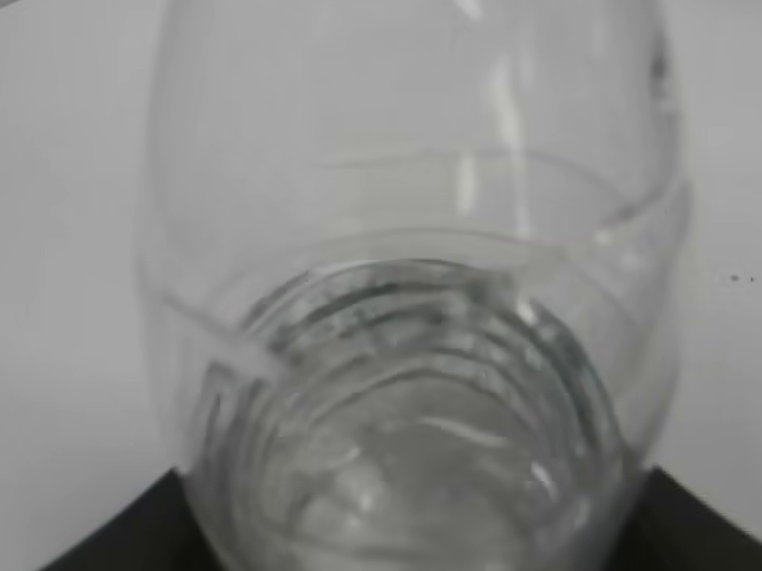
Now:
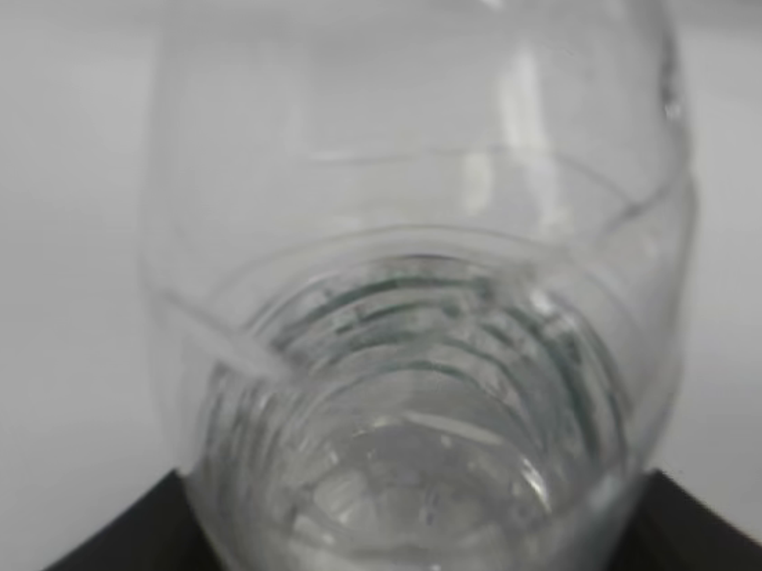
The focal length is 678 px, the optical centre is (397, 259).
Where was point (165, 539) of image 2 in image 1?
on the gripper
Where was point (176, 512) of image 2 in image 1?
on the gripper
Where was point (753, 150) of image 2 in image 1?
out of view
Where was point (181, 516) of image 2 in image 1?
on the gripper
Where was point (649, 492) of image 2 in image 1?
on the gripper
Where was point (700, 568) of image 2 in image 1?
on the gripper
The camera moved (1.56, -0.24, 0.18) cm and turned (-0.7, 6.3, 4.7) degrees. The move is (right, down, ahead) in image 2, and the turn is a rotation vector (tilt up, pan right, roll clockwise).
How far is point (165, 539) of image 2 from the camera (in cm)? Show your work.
Same point in image 1: it moves with the camera, so can't triangulate
Depth ≈ 8.0 cm
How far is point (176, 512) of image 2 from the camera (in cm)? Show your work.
Same point in image 1: it moves with the camera, so can't triangulate
Depth ≈ 8.6 cm
